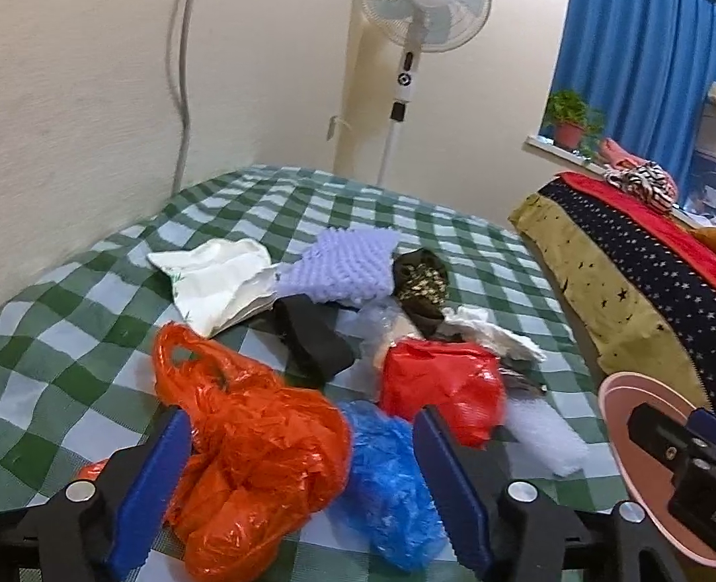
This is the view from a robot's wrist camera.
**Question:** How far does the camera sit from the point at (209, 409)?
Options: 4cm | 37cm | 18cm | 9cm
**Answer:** 18cm

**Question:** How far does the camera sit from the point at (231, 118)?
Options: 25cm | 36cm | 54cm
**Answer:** 54cm

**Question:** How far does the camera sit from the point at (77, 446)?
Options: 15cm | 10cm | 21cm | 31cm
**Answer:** 15cm

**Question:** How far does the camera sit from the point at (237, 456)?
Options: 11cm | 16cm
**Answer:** 16cm

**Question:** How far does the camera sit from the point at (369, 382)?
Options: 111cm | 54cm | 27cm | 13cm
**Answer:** 27cm

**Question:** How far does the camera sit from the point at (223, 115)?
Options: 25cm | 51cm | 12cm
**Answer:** 51cm

